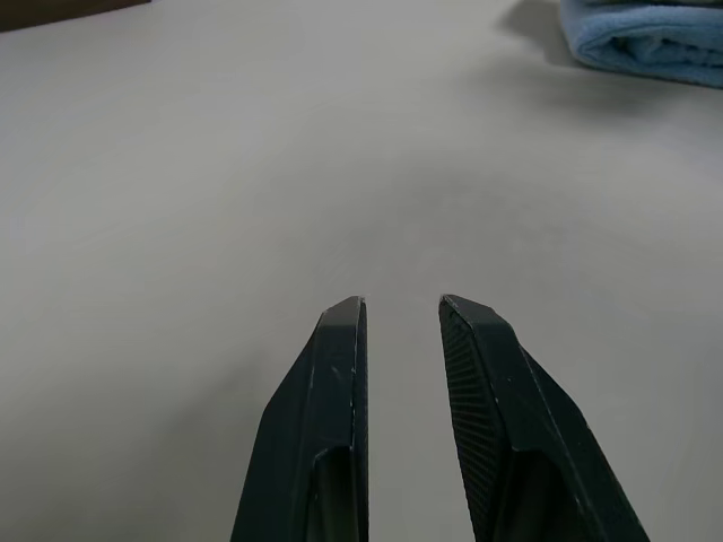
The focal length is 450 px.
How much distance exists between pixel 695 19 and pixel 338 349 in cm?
40.1

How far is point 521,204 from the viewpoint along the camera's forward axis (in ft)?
0.706

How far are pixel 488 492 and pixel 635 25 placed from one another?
38.6 cm

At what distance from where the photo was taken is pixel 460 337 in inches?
3.16

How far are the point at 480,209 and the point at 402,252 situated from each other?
5.2cm

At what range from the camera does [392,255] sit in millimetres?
183

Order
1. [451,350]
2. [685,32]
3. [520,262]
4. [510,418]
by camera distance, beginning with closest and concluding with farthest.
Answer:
[510,418] < [451,350] < [520,262] < [685,32]

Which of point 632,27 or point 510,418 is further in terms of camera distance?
point 632,27

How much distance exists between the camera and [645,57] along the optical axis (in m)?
0.333

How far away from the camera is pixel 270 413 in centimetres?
6.4

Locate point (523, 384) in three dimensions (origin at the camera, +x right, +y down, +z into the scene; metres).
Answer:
(0.024, 0.017, 0.066)

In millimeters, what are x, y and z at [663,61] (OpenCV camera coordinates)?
(230, -162, 334)

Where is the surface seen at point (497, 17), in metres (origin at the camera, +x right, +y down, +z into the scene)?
(0.125, -0.236, 0.406)

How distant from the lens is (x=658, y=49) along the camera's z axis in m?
0.331

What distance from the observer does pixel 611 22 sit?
1.070 ft

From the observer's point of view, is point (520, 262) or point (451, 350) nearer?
point (451, 350)

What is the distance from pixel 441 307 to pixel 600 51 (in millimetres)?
343

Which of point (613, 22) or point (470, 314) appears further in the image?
point (613, 22)

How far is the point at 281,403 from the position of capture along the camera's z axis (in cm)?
6.5

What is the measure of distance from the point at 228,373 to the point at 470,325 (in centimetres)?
8.2

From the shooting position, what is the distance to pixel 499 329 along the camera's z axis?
0.248 ft

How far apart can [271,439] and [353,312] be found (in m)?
0.031

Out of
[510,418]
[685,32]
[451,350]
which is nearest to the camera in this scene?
[510,418]
